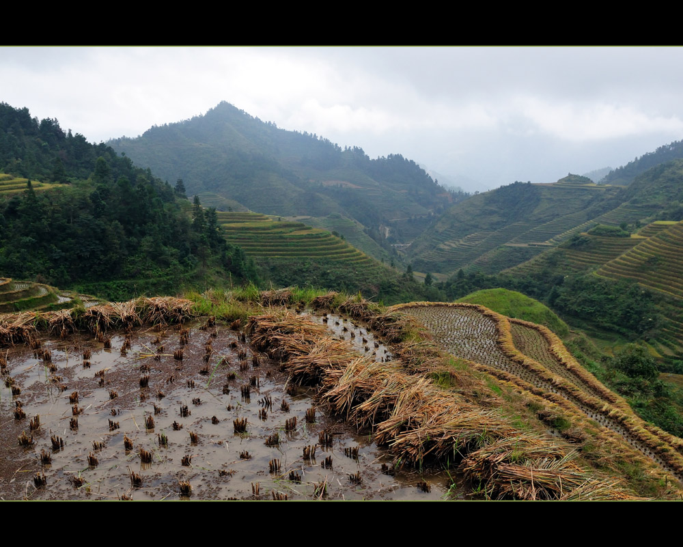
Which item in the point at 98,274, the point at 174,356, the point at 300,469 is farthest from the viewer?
the point at 98,274

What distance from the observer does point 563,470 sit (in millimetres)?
2516

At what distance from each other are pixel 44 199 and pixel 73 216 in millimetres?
2416

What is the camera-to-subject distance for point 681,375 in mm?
22766

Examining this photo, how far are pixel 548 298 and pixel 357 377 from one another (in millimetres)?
46895

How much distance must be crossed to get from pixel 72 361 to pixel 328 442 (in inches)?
125

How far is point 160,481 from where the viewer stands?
2.47 meters

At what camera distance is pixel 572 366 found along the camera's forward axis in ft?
31.8

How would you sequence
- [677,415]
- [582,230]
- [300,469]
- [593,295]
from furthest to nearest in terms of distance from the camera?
[582,230] > [593,295] > [677,415] > [300,469]

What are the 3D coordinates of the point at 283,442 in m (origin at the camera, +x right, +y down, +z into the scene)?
(-0.45, 1.31, 2.92)

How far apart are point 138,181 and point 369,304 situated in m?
48.6

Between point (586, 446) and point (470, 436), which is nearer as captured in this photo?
point (470, 436)

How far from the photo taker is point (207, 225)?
40906 mm

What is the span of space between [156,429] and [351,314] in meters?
4.23

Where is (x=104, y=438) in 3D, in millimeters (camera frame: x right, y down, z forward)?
(-1814, 1263, 2887)

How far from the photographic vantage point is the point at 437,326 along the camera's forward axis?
444 inches

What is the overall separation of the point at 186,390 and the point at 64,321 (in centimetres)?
258

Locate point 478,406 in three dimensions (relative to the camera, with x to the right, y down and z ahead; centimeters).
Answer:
(134, 130, 369)

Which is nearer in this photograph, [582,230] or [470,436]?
[470,436]

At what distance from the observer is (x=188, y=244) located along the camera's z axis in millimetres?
36469

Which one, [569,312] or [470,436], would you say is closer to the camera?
[470,436]

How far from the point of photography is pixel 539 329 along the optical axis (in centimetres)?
1264

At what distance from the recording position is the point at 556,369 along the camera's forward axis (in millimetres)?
9633
